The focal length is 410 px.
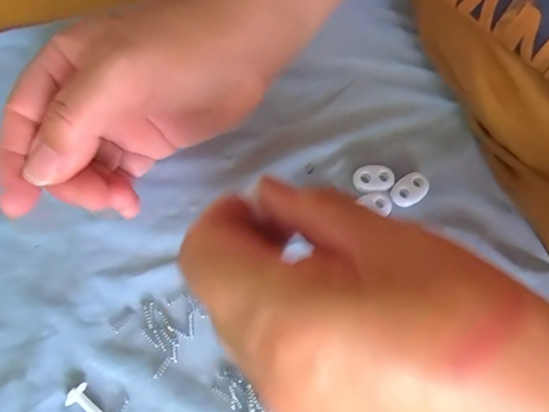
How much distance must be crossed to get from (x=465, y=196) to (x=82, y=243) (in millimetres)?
206

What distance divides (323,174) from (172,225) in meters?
0.087

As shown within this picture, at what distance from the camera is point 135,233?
0.215m

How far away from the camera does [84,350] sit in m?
0.197

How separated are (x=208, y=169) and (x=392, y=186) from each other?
101 millimetres

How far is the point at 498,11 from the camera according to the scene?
0.164 meters

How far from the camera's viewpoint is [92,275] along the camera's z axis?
8.15 inches

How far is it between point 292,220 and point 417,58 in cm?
17.0

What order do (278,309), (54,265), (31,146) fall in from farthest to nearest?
1. (54,265)
2. (31,146)
3. (278,309)

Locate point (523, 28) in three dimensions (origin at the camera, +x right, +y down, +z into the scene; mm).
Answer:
(99, -71, 160)

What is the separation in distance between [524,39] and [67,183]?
0.631 ft

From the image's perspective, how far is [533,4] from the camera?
154 millimetres

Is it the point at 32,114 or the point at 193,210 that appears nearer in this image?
the point at 32,114

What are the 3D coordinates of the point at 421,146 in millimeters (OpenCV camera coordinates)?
(84, -34, 230)

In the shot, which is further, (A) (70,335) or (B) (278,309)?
(A) (70,335)

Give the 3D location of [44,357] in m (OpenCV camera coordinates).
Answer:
(-0.108, 0.072, 0.195)

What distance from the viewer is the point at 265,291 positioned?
0.333ft

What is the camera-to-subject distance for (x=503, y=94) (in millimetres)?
192

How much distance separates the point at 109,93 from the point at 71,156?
1.14 inches

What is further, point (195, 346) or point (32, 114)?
point (195, 346)

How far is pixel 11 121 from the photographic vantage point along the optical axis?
0.542ft

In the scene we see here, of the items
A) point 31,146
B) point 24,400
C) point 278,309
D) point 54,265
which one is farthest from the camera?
point 54,265

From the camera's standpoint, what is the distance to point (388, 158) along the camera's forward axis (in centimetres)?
22.8
